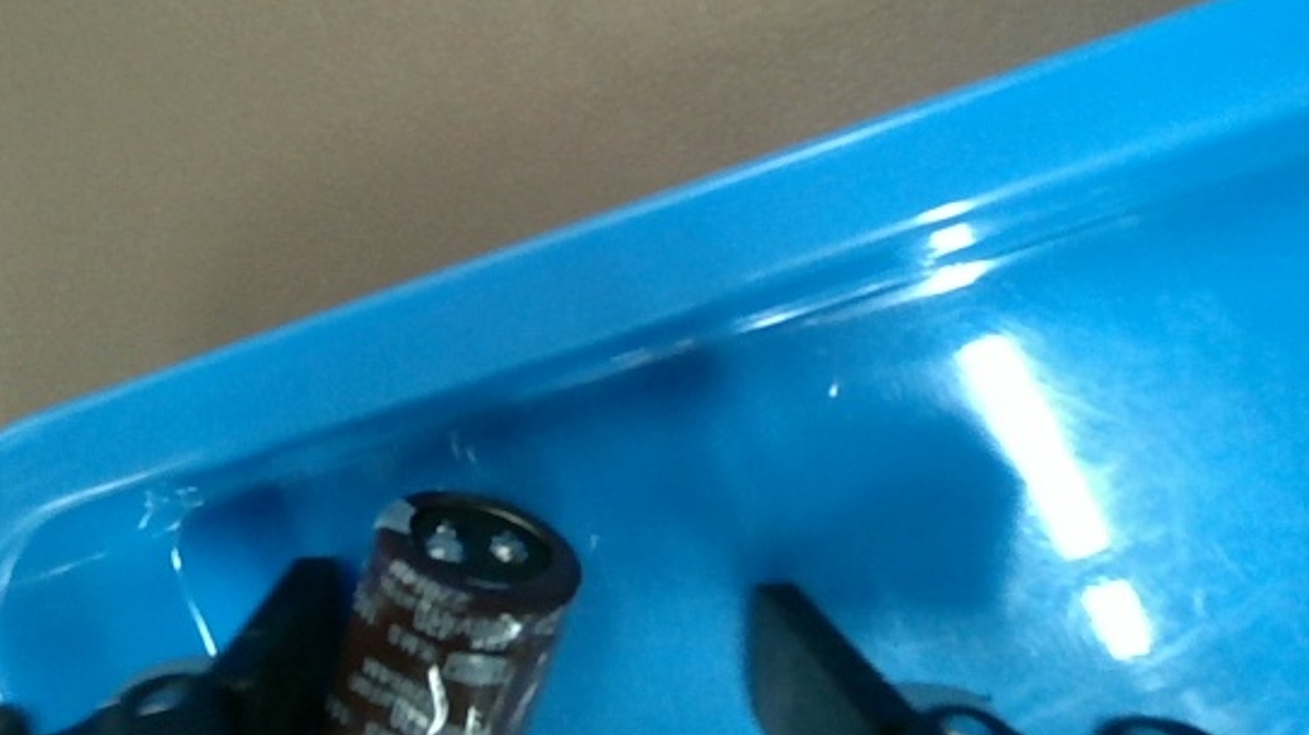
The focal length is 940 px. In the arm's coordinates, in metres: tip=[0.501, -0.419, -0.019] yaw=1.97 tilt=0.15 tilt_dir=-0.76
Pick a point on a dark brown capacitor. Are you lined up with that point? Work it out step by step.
Dark brown capacitor: pixel (447, 678)
Where the gripper would land: (549, 631)
Error right in the image ≈ -0.005 m
Error up in the image ≈ 0.016 m, after correcting for the viewing angle (in raw pixels, the point is below the landing spot)
Image right, in the arm's axes = (cos(yaw), sin(yaw)) = (cos(1.97), sin(1.97)) = (-0.389, 0.921)
Image up, in the arm's axes = (-sin(yaw), cos(yaw)) = (-0.921, -0.389)
Move = error right · image right + error up · image up = -0.005 · (-0.389, 0.921) + 0.016 · (-0.921, -0.389) = (-0.013, -0.011) m
Target = tip + move = (0.501, -0.419) + (-0.013, -0.011) = (0.488, -0.430) m
Length of the move = √((-0.013)² + (-0.011)²) = 0.017 m
Lined up (within 0.02 m)? 0.017 < 0.02, so yes
